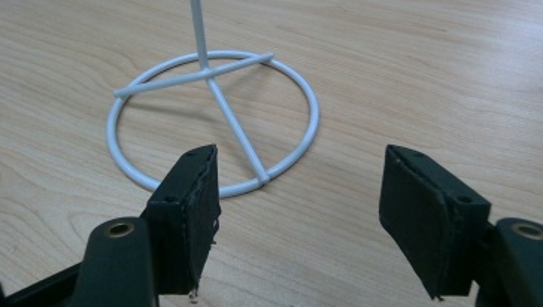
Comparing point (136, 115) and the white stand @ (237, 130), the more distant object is point (136, 115).
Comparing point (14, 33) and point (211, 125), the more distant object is point (14, 33).
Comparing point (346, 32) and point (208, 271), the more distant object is point (346, 32).
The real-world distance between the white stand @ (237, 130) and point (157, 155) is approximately 5.1 centimeters.
